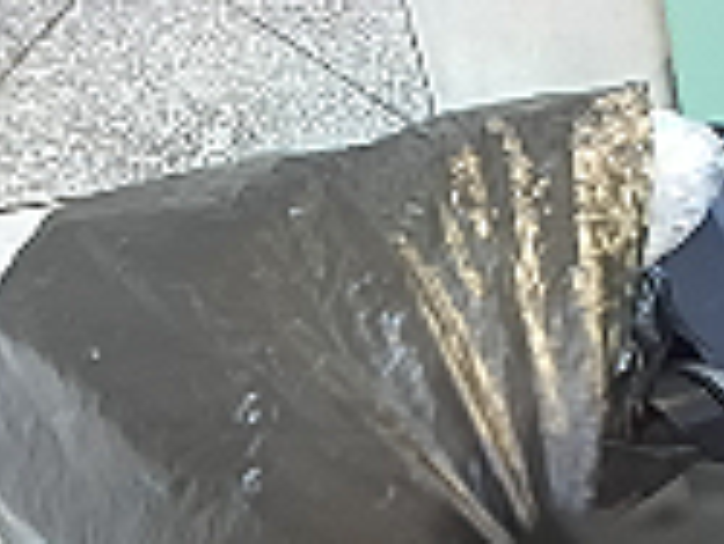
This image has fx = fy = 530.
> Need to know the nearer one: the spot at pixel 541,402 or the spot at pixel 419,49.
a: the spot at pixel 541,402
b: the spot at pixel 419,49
a
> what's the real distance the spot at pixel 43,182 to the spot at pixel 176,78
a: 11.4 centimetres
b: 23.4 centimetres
b
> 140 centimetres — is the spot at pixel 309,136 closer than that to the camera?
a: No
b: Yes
b
